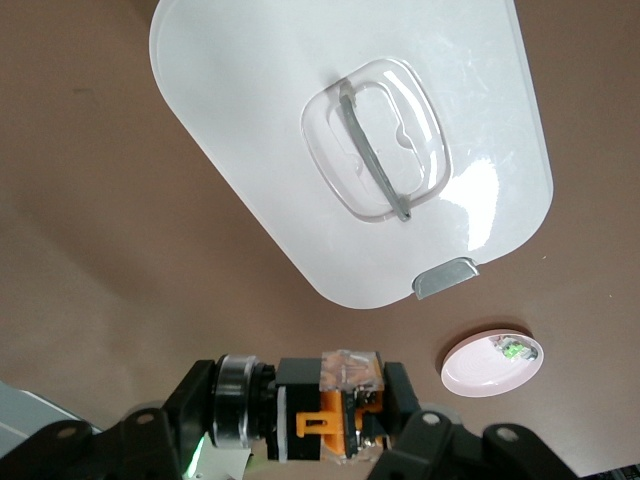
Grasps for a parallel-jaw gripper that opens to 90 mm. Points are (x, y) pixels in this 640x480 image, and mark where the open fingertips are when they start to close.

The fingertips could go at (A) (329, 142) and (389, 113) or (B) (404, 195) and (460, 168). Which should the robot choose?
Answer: A

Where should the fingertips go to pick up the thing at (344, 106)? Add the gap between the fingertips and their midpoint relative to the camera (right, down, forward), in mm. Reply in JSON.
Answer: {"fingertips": [[354, 173], [392, 153]], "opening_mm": 33, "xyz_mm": [39, -62, 300]}

